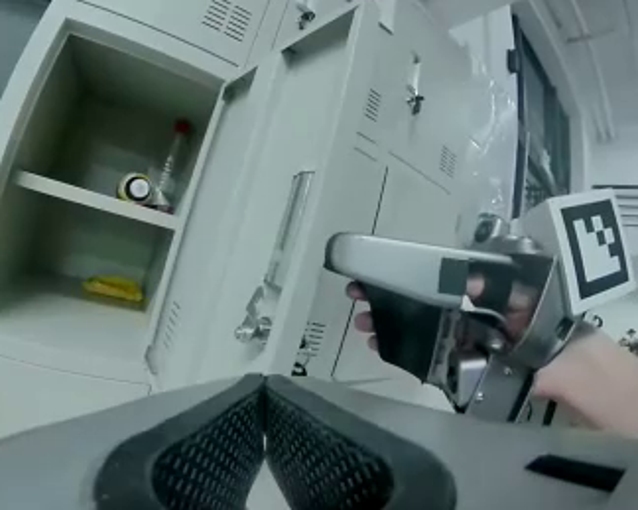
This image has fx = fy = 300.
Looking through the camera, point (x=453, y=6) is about 51.0in away.
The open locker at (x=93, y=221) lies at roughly 23.4in from the camera.
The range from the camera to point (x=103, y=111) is 21.1in.
